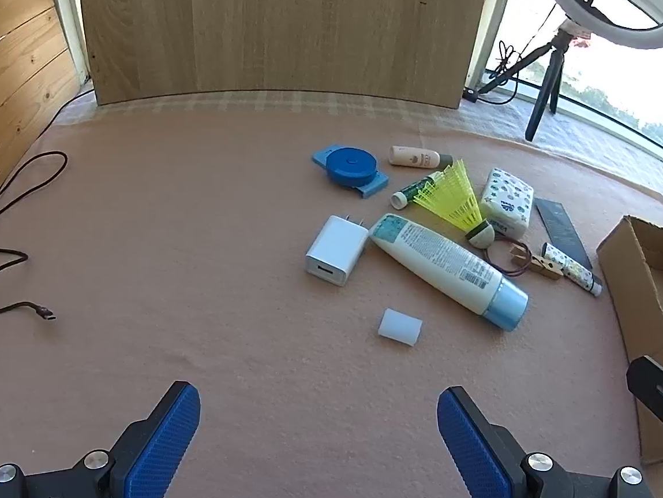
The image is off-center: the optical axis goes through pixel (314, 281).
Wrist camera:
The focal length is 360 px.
Determine the vector, in millimeters, from the camera's origin to the white charger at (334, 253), with components along x right, y up, z backward.
12, 28, -267
